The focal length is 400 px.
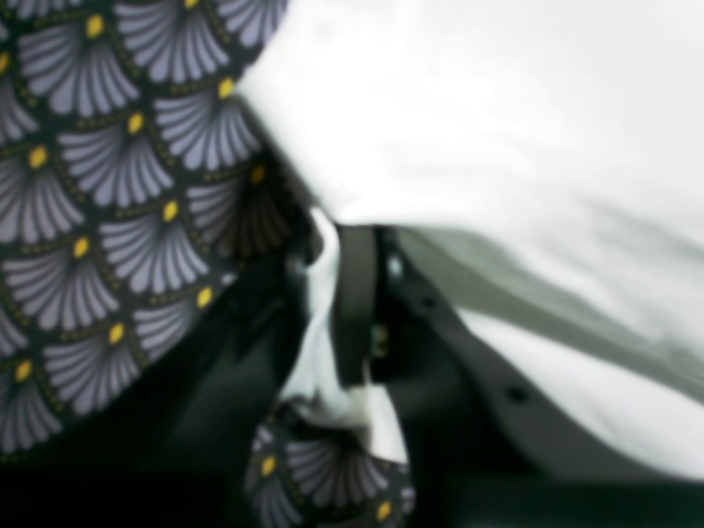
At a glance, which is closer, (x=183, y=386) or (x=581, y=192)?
(x=183, y=386)

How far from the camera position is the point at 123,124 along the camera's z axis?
0.364ft

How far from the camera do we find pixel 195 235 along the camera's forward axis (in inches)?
4.47

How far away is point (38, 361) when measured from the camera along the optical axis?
0.11 metres

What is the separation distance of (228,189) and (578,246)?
0.334ft

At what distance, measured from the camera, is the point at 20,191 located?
0.11 meters

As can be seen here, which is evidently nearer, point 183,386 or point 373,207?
point 183,386

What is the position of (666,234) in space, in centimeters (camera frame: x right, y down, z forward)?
(9.0, -0.8, 11.8)

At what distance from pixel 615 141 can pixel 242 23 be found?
11.4cm

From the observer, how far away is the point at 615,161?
0.391 feet

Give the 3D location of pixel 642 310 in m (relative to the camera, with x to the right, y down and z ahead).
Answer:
(0.084, 0.014, 0.119)

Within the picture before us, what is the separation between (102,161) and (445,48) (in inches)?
4.07

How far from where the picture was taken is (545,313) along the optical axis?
11.9 centimetres

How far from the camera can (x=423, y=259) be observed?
0.374 feet

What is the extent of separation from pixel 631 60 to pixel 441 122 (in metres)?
0.06

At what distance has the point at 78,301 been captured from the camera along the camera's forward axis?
11.1cm

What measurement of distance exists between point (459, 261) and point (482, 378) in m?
0.05

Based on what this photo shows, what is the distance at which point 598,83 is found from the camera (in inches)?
4.74

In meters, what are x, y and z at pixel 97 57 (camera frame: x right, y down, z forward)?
(-0.072, -0.059, 0.110)

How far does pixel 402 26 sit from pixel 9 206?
0.403 ft
